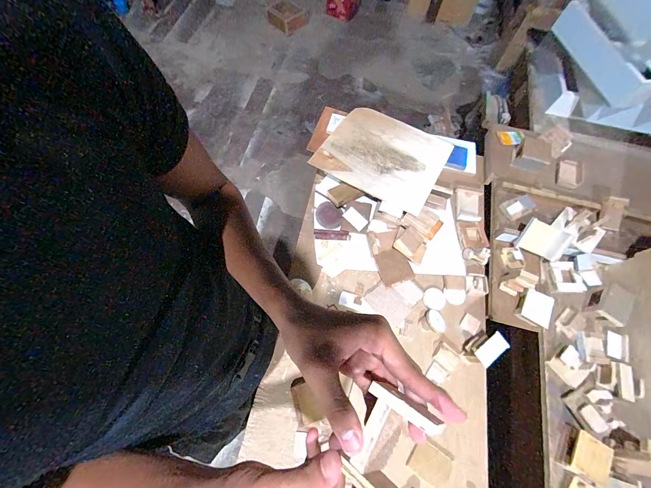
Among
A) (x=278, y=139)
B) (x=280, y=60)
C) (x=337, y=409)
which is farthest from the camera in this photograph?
(x=280, y=60)

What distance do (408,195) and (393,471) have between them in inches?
25.68

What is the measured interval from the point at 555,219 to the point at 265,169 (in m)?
1.505

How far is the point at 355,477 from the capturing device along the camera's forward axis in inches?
7.73

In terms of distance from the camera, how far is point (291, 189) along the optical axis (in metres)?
1.782

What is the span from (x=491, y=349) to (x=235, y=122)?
1899 millimetres

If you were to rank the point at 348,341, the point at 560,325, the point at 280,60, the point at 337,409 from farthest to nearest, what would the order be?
the point at 280,60 → the point at 560,325 → the point at 348,341 → the point at 337,409

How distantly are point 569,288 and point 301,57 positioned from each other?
2.421m

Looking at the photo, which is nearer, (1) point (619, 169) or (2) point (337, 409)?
(2) point (337, 409)

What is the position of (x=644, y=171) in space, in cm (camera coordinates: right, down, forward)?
(101.0, -23.0, 89.9)

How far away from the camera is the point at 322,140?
89.0 cm

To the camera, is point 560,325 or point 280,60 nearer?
point 560,325

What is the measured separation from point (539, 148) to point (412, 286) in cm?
56.9

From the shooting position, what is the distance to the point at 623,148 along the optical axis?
914mm

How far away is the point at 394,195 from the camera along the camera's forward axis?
2.578 ft

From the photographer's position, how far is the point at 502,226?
2.541 feet

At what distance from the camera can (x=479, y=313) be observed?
0.720 m

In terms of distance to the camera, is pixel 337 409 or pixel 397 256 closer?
pixel 337 409

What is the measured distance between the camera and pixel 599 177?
91.4 cm

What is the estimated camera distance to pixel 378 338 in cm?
24.0

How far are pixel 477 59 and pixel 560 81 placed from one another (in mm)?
1438

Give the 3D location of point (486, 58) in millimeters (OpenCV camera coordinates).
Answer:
(1179, -1361, 2080)

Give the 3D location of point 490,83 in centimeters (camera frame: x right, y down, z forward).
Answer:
(80.3, -78.3, 137.9)
